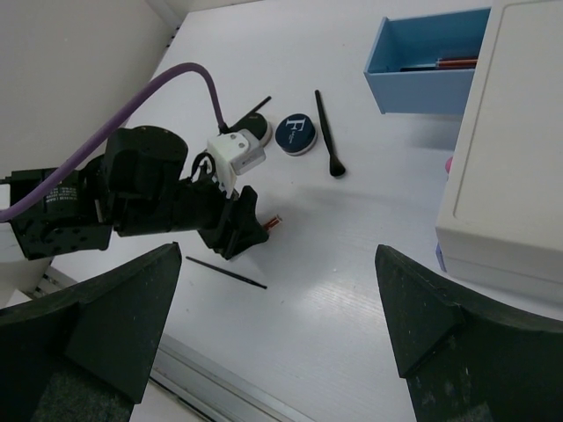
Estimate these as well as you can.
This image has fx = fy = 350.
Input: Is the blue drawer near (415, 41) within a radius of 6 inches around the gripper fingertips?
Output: nope
